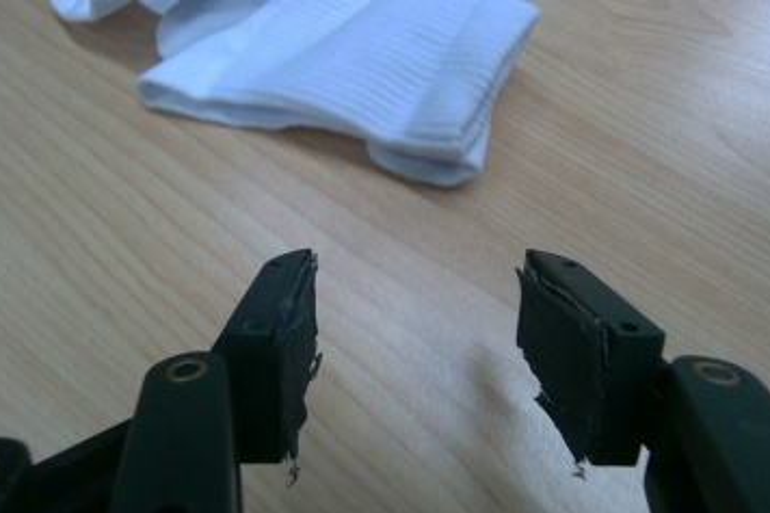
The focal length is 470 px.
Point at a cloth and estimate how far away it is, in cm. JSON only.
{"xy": [383, 70], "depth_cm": 16.5}
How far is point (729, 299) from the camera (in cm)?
13.8
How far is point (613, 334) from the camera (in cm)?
6.9
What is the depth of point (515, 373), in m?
0.13
